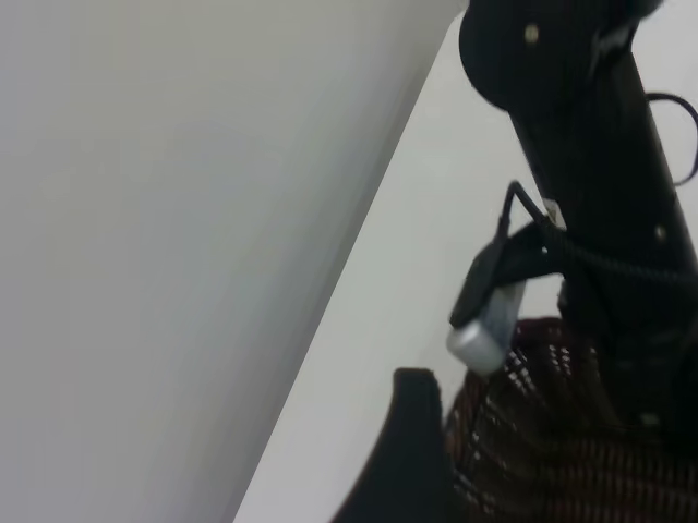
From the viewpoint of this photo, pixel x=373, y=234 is 78.8 cm away.
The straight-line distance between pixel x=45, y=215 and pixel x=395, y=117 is 49.2 cm.
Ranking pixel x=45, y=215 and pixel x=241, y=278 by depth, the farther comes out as pixel x=241, y=278.
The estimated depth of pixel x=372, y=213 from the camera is 80.9 cm.
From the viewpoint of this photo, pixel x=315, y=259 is 80.3 cm away.
